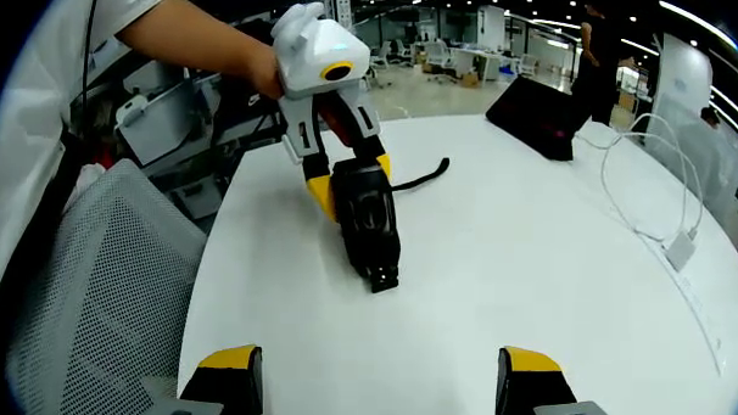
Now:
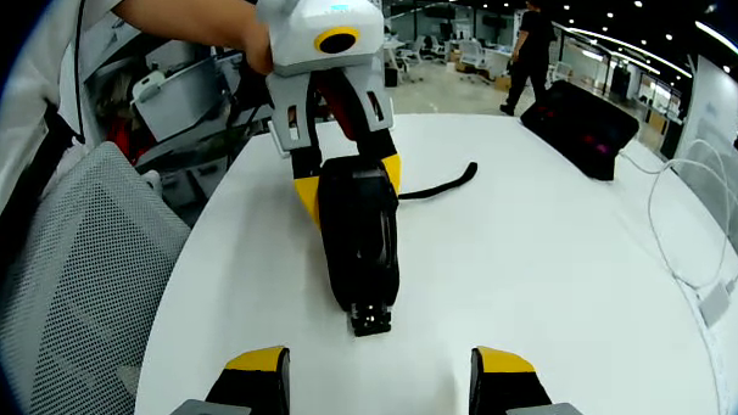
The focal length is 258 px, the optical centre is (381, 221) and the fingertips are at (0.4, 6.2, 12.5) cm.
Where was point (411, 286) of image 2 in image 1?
[409, 254]
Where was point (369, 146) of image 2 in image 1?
[365, 149]
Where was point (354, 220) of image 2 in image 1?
[364, 201]
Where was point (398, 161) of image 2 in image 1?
[388, 159]
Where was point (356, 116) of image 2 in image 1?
[350, 127]
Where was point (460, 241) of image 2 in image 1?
[442, 219]
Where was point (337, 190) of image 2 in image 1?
[348, 182]
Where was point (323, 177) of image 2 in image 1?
[335, 174]
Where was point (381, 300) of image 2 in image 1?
[388, 262]
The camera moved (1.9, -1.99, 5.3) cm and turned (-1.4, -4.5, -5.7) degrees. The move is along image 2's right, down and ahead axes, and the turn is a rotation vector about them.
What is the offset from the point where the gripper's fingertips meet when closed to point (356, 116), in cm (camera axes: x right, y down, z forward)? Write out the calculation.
Same point in image 1: (350, 127)
Lens distortion: small
With the camera's turn undone = (350, 127) rotated by (1.4, 4.5, 5.7) degrees = (380, 119)
Parallax in x = 380 - 356 = 24 px
Pixels from centre = 380 - 381 = -1 px
Depth = (focal length · move right - pixels from centre · move ahead) / parallax = (258 · 1.9 - (-1) · 5.3) / 24 = (490.2 - (-5.3)) / 24 = 495.5 / 24 = 20.6 cm
Right of the camera ≈ -2.1 cm
Down from the camera ≈ -9.0 cm
Offset = (right, down, depth) - fingertips = (-2.1, -9.0, 20.6) - (0.4, 6.2, 12.5) = (-2.5, -15.2, 8.1) cm
Between the fingers? no
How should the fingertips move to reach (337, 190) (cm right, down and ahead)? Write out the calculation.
Same point in image 1: (348, 182)
Lens distortion: small
With the camera's turn undone = (348, 182) rotated by (1.4, 4.5, 5.7) degrees = (373, 174)
Parallax in x = 373 - 337 = 36 px
Pixels from centre = 373 - 381 = -8 px
Depth = (focal length · move right - pixels from centre · move ahead) / parallax = (258 · 1.9 - (-8) · 5.3) / 36 = (490.2 - (-42.4)) / 36 = 532.6 / 36 = 14.8 cm
Right of the camera = (x - centre x) · depth / focal length = (337 - 381) · 14.8 / 258 = -2.5 cm
Down from the camera = (y - centre y) · depth / focal length = (190 - 221) · 14.8 / 258 = -1.8 cm
Offset = (right, down, depth) - fingertips = (-2.5, -1.8, 14.8) - (0.4, 6.2, 12.5) = (-2.9, -8.0, 2.3) cm
Between the fingers? no
